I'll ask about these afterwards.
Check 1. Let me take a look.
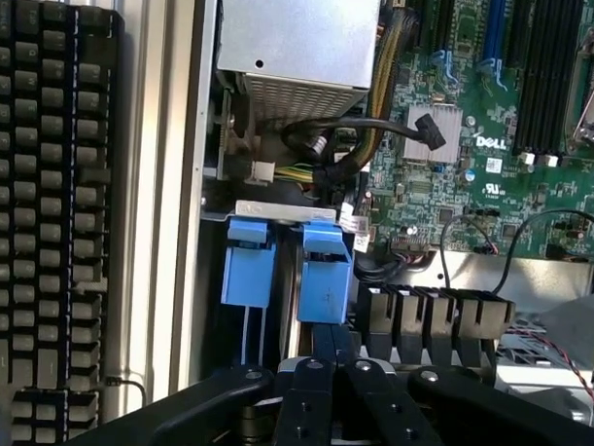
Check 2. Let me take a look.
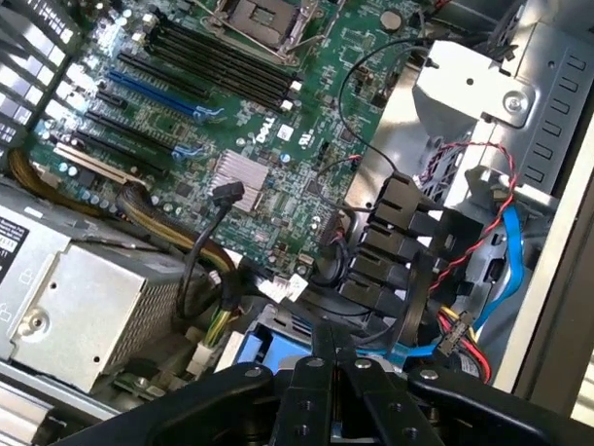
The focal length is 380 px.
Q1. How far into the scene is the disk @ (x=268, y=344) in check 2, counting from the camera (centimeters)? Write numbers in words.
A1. twenty-one centimetres

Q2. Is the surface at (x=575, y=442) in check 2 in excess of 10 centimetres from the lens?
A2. no

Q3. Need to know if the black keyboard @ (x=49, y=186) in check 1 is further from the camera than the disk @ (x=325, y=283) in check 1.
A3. yes

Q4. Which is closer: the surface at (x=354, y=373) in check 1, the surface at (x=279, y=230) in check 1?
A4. the surface at (x=354, y=373) in check 1

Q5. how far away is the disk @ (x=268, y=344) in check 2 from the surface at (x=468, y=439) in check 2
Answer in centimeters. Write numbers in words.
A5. thirteen centimetres

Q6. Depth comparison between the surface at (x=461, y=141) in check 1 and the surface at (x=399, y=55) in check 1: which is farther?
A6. the surface at (x=461, y=141) in check 1

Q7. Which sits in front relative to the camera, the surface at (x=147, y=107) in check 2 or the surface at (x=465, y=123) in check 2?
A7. the surface at (x=465, y=123) in check 2

